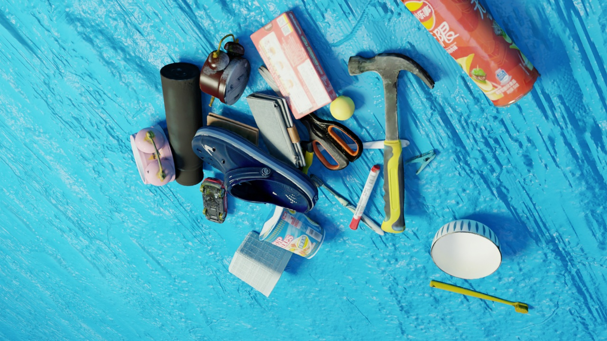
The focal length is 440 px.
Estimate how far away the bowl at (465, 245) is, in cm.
77.7
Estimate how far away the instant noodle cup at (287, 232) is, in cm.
88.4
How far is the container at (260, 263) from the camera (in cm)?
97.6
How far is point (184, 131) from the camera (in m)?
0.797
